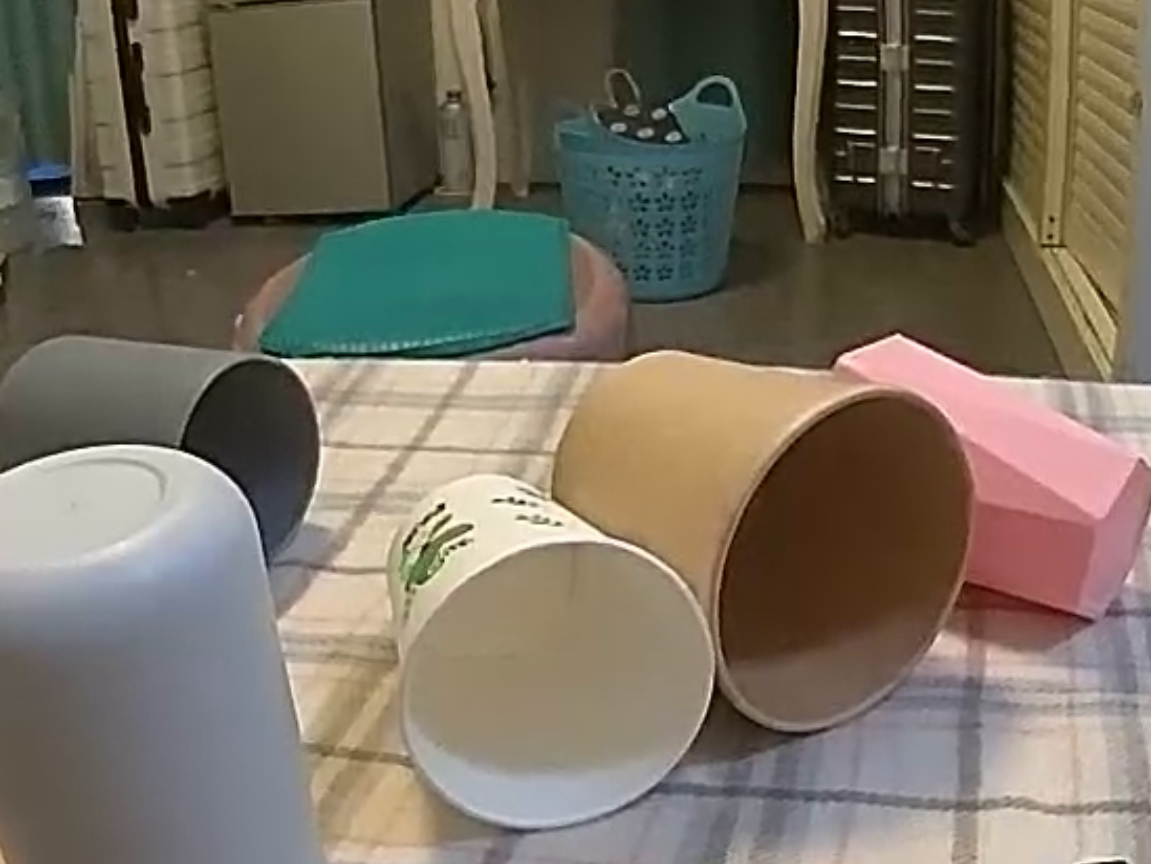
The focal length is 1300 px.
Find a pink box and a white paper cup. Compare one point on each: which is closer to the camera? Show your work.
Pink box: at (1011, 493), depth ≈ 33.8 cm
White paper cup: at (550, 651), depth ≈ 28.8 cm
Depths: 28.8 < 33.8
Closer to the camera: white paper cup
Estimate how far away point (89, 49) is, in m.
2.84
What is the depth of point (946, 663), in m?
0.34
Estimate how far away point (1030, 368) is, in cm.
187.6
